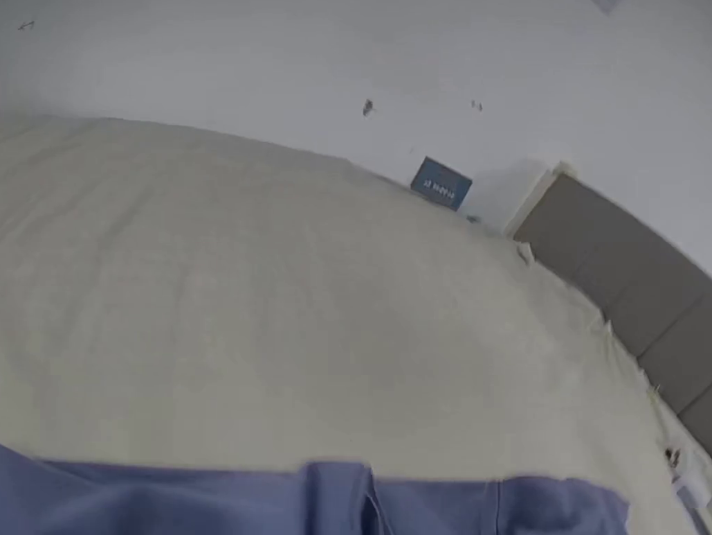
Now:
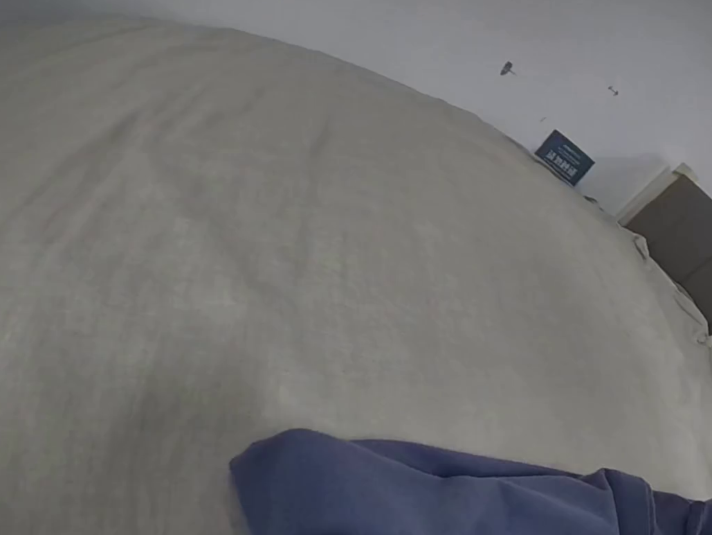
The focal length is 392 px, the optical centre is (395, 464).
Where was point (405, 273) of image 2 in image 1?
[156, 324]
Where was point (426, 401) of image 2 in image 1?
[140, 429]
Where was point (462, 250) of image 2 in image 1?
[237, 289]
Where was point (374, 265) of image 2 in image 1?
[127, 324]
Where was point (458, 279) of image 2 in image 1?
[218, 317]
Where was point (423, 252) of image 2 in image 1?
[186, 301]
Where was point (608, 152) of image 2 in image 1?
[485, 168]
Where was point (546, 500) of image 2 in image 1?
[221, 498]
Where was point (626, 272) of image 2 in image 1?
[489, 277]
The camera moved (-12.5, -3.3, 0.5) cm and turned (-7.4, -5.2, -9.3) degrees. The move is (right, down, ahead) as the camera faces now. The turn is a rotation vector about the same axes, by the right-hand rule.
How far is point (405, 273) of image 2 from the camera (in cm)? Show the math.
In image 1: (156, 324)
Lens distortion: too large to triangulate
Depth: about 21.2 cm
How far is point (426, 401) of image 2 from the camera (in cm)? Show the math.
In image 1: (140, 429)
Lens distortion: too large to triangulate
Depth: about 17.9 cm
